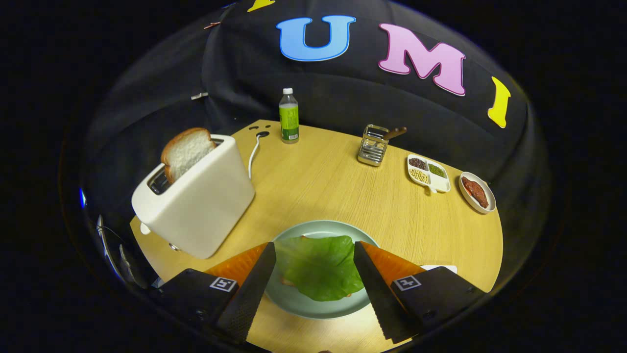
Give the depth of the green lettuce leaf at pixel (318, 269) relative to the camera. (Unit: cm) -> 18 centimeters
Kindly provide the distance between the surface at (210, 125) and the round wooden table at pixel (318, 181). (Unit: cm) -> 83 centimeters
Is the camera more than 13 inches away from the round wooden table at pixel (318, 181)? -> yes
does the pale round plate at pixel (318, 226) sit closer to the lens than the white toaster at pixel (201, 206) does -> no
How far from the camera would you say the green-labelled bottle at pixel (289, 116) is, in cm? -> 47 centimeters
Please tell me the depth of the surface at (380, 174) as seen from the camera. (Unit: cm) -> 44 centimeters
